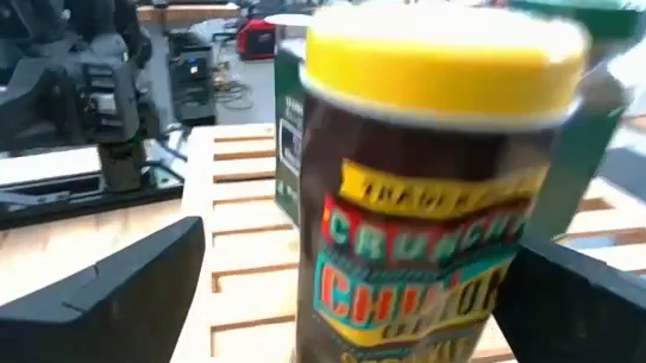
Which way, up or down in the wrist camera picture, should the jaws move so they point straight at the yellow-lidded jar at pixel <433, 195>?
up
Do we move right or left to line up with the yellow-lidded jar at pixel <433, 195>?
right
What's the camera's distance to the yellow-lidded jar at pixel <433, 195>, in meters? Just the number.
0.062
